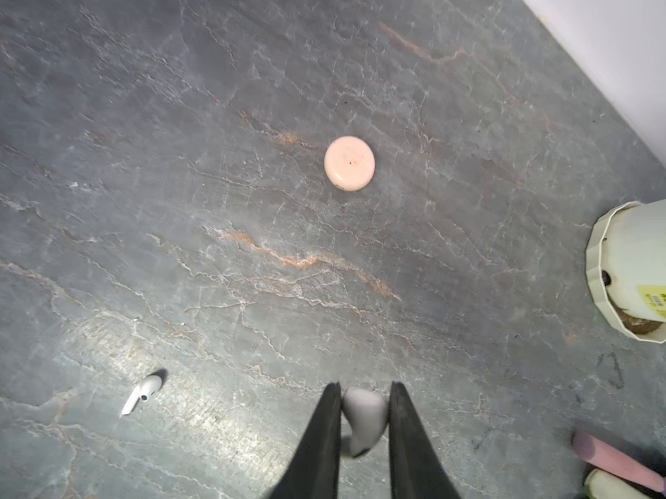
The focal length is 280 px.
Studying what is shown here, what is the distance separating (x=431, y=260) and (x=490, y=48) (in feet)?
0.878

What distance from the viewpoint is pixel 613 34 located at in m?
0.319

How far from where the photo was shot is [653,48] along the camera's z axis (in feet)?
0.987

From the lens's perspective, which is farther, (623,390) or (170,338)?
(623,390)

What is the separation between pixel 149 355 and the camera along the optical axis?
240 mm

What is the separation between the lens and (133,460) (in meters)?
0.232

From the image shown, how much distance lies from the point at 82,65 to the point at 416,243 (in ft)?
1.081

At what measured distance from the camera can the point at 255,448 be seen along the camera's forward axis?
24.5 centimetres

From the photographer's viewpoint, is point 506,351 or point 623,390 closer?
point 506,351

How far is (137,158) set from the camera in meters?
0.253

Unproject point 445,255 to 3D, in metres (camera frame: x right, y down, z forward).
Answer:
(0.122, 0.006, 0.291)

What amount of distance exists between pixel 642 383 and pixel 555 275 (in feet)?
0.588

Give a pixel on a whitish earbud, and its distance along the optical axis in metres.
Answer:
(364, 411), 0.097 metres

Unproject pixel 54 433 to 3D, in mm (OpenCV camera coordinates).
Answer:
(-198, 123, 226)

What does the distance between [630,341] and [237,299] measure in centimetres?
47.2

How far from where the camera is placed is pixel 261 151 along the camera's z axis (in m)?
0.270

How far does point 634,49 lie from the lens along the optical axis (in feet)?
1.029

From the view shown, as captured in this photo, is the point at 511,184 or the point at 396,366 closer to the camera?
the point at 396,366
